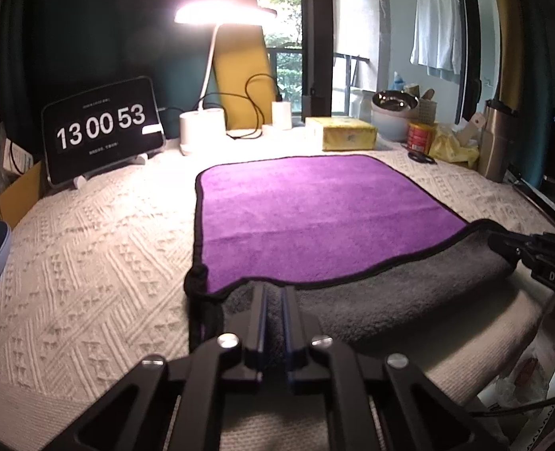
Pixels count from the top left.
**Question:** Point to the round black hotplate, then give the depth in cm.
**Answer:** I can't see the round black hotplate here.

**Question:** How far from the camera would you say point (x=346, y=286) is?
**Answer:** approx. 15.8 centimeters

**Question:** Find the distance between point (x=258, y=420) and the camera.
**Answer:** approx. 9.3 centimeters

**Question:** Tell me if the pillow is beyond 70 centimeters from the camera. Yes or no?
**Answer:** The camera can't see the pillow from here.

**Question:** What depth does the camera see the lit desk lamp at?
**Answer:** approx. 43.7 centimeters

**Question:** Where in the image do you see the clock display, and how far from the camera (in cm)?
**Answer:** (x=103, y=127), 35.3 centimeters

